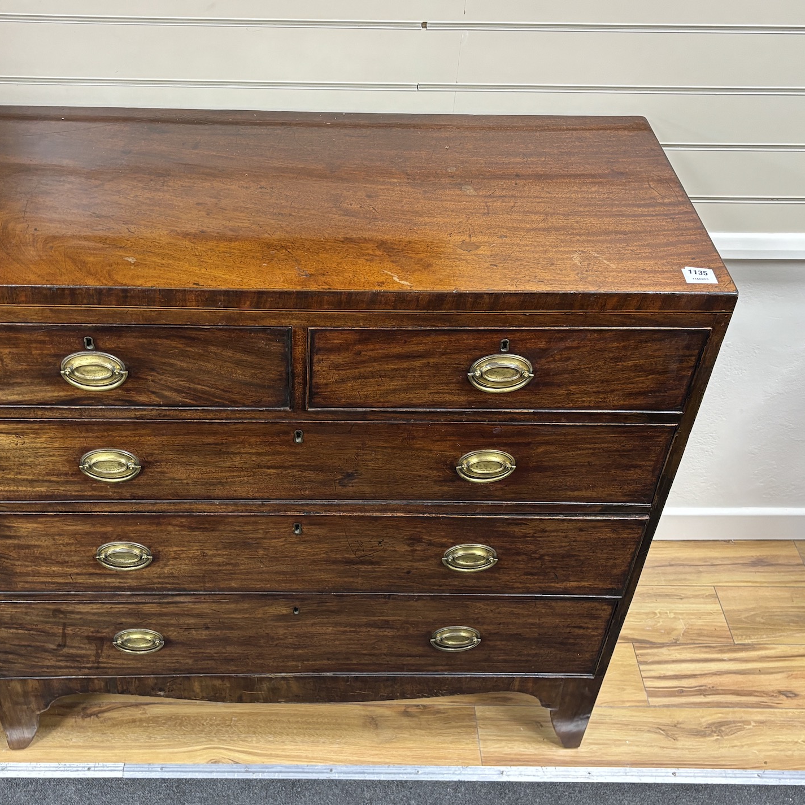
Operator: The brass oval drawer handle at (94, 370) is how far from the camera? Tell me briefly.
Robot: The brass oval drawer handle at (94, 370) is at a depth of 1807 mm.
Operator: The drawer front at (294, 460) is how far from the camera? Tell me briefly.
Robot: The drawer front at (294, 460) is at a depth of 1904 mm.
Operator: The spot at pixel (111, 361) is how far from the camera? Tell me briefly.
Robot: The spot at pixel (111, 361) is at a depth of 1792 mm.
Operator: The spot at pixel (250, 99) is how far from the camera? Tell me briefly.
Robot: The spot at pixel (250, 99) is at a depth of 2101 mm.
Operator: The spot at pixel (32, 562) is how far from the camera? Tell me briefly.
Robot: The spot at pixel (32, 562) is at a depth of 2019 mm.
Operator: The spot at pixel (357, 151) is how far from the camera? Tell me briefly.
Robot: The spot at pixel (357, 151) is at a depth of 1989 mm.
